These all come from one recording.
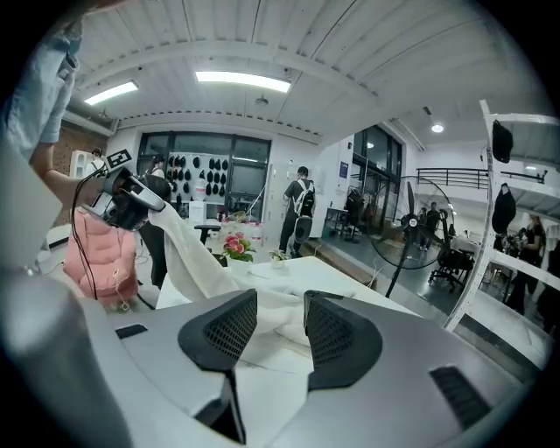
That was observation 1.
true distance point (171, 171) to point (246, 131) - 2.10 metres
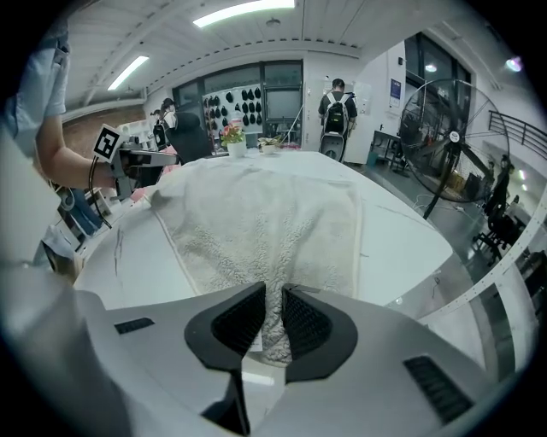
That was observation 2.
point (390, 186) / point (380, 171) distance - 0.73 metres
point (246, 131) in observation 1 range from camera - 2.69 metres
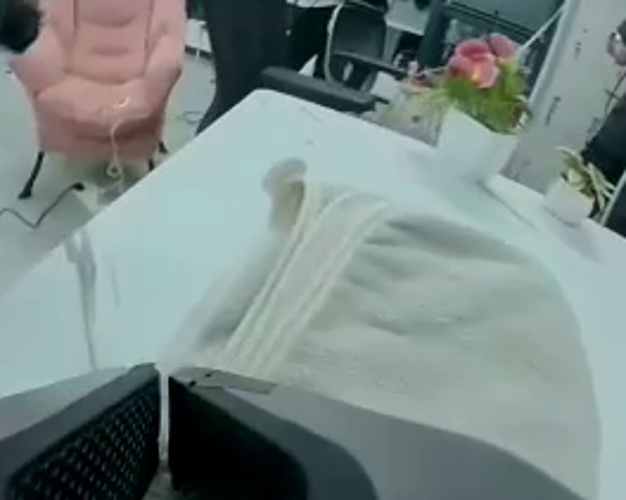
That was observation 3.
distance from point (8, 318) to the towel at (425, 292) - 0.24 metres
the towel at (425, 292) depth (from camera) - 0.25 metres
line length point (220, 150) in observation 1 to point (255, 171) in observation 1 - 1.05 metres
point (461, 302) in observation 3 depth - 0.25 metres
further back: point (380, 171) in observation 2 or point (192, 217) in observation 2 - point (380, 171) in observation 2
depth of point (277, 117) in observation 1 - 2.43 metres
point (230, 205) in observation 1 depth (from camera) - 3.19 metres
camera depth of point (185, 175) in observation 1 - 2.73 metres
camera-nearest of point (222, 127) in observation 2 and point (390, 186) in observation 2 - point (390, 186) in observation 2
